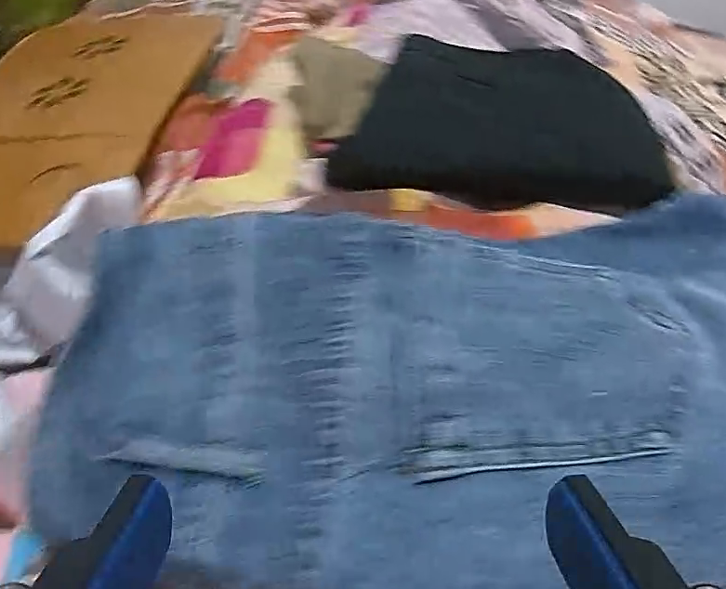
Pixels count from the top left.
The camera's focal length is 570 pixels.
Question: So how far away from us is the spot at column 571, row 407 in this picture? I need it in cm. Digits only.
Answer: 20.5

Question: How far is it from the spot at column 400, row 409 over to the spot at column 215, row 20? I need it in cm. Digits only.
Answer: 75.6

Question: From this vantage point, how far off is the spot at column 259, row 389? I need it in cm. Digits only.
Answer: 20.8

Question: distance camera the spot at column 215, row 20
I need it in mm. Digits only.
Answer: 763

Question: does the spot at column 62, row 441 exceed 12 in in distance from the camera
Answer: No

